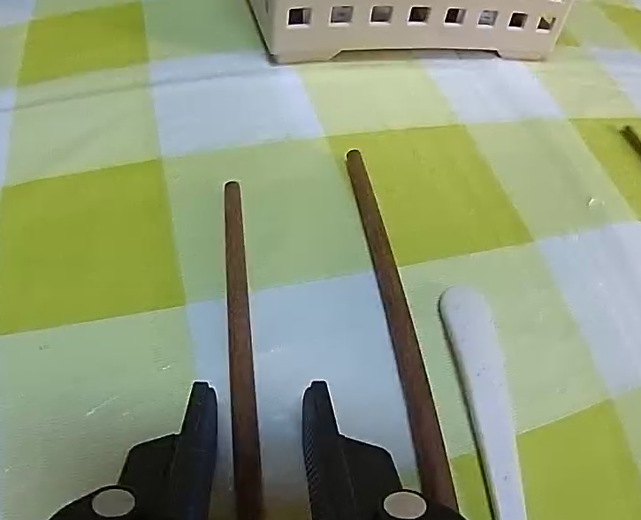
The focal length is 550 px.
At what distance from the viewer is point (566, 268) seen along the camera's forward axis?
16.8 centimetres

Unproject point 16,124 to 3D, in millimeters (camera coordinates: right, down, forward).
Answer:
(-112, -52, 176)

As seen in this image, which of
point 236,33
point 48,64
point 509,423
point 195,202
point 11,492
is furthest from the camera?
point 236,33

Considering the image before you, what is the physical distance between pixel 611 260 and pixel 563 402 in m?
0.06

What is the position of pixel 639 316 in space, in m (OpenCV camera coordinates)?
(0.108, 0.018, 0.161)

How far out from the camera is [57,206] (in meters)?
0.16

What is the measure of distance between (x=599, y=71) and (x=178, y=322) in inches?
9.59

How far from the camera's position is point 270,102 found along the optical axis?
19.5cm

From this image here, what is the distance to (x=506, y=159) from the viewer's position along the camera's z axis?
7.61 inches

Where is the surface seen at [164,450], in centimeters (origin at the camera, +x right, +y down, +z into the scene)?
(-2.8, 3.5, 9.3)

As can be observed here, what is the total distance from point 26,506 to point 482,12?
241 mm

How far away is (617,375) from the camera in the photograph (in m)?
0.15

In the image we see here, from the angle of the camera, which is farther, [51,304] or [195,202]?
[195,202]

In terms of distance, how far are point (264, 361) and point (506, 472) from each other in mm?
69

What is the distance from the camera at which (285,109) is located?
0.19 m

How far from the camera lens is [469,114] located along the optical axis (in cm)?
20.6

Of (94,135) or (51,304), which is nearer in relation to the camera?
(51,304)

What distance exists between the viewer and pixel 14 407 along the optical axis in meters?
0.12

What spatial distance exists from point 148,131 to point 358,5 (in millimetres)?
93

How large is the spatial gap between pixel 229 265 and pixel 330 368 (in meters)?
0.04

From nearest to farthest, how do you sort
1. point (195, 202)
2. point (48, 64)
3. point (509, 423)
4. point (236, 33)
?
1. point (509, 423)
2. point (195, 202)
3. point (48, 64)
4. point (236, 33)

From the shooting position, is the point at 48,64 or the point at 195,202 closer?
the point at 195,202

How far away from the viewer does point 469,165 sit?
0.618 ft
